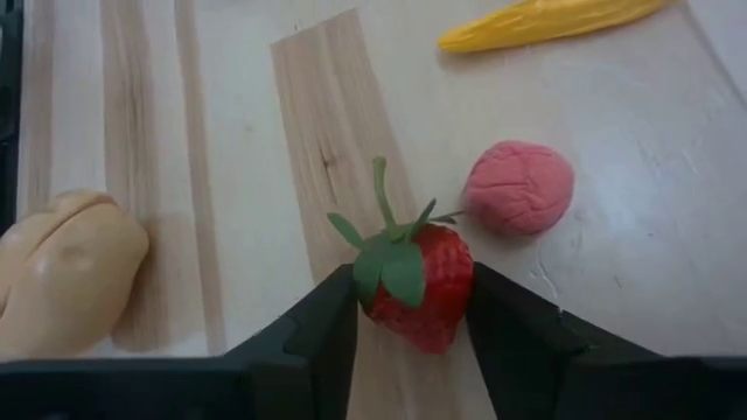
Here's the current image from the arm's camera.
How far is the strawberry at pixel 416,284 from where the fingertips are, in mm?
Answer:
21 millimetres, roughly.
